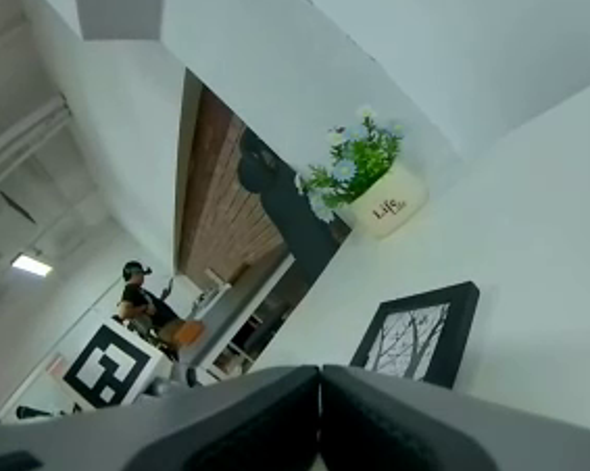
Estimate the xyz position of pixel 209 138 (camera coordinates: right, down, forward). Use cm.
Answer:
(-39.3, -43.6, 138.2)

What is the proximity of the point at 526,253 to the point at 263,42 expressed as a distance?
0.561 m

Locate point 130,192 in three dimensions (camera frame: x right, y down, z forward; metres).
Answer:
(-1.540, -0.383, 2.791)

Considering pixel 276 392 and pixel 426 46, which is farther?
pixel 426 46

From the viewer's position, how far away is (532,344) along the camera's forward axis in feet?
0.490

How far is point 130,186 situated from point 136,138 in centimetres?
112.7

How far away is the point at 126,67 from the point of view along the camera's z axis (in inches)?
44.15

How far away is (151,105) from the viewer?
120.7 cm

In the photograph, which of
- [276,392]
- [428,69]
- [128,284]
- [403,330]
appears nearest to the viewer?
[276,392]

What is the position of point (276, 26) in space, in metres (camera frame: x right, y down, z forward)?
(-0.040, -0.368, 0.491)

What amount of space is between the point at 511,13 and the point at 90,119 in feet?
8.310

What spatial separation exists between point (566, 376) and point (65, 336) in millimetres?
6092

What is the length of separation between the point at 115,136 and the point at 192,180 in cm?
60.8

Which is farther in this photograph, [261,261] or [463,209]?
[261,261]

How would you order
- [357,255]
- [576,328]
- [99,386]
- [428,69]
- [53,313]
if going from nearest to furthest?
[576,328] → [99,386] → [428,69] → [357,255] → [53,313]

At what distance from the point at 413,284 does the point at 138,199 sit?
288.4 centimetres

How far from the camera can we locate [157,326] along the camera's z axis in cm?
295.0

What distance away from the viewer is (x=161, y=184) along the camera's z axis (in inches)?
74.95

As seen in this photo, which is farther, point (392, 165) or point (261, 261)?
point (261, 261)

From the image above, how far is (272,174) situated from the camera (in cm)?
95.8

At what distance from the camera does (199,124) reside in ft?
4.413

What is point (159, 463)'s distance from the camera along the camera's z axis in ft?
0.168

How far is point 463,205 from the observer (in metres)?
0.345
